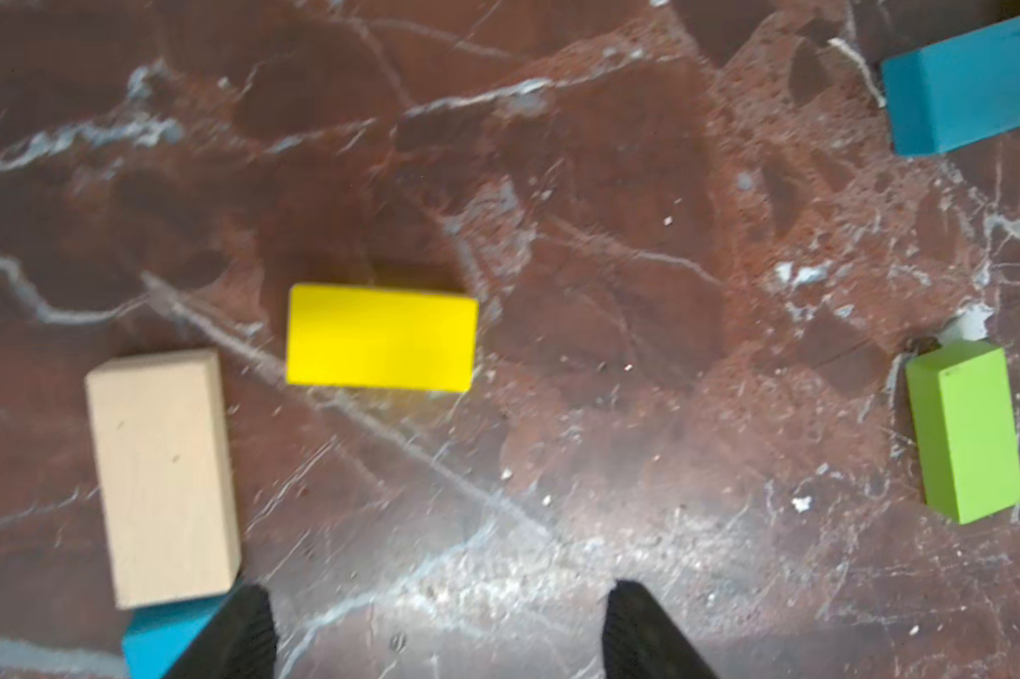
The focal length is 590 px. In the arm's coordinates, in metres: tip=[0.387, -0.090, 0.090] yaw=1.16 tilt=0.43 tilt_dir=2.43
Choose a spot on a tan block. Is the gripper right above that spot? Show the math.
Tan block: at (162, 477)
Going straight down, the gripper lands at: (403, 447)
Gap right in the picture ≈ -0.063 m
Gap up in the picture ≈ 0.001 m
Picture right, in the arm's axes = (cos(yaw), sin(yaw)) = (cos(1.16), sin(1.16)) = (0.399, 0.917)
Picture up, in the arm's axes = (-sin(yaw), cos(yaw)) = (-0.917, 0.399)
Move = gap right · picture right + gap up · picture up = -0.063 · (0.399, 0.917) + 0.001 · (-0.917, 0.399) = (-0.026, -0.057) m
Goal = tip + move = (0.387, -0.090) + (-0.026, -0.057) = (0.361, -0.147) m
Distance to move = √((-0.026)² + (-0.057)²) = 0.063 m
Lined up (within 0.02 m)? 0.063 ≥ 0.02, so no
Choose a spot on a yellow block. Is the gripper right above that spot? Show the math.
Yellow block: at (380, 338)
Going straight down, the gripper lands at: (403, 447)
Gap right in the picture ≈ -0.007 m
Gap up in the picture ≈ 0.033 m
Picture right, in the arm's axes = (cos(yaw), sin(yaw)) = (cos(1.16), sin(1.16)) = (0.399, 0.917)
Picture up, in the arm's axes = (-sin(yaw), cos(yaw)) = (-0.917, 0.399)
Move = gap right · picture right + gap up · picture up = -0.007 · (0.399, 0.917) + 0.033 · (-0.917, 0.399) = (-0.033, 0.007) m
Goal = tip + move = (0.387, -0.090) + (-0.033, 0.007) = (0.354, -0.083) m
Distance to move = √((-0.033)² + 0.007²) = 0.034 m
Lined up (within 0.02 m)? 0.034 ≥ 0.02, so no
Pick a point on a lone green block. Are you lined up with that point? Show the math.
Lone green block: at (963, 431)
Going straight down, the gripper lands at: (403, 447)
Gap right in the picture ≈ 0.177 m
Gap up in the picture ≈ 0.001 m
Picture right, in the arm's axes = (cos(yaw), sin(yaw)) = (cos(1.16), sin(1.16)) = (0.399, 0.917)
Picture up, in the arm's axes = (-sin(yaw), cos(yaw)) = (-0.917, 0.399)
Move = gap right · picture right + gap up · picture up = 0.177 · (0.399, 0.917) + 0.001 · (-0.917, 0.399) = (0.070, 0.163) m
Goal = tip + move = (0.387, -0.090) + (0.070, 0.163) = (0.457, 0.073) m
Distance to move = √(0.070² + 0.163²) = 0.177 m
Lined up (within 0.02 m)? 0.177 ≥ 0.02, so no
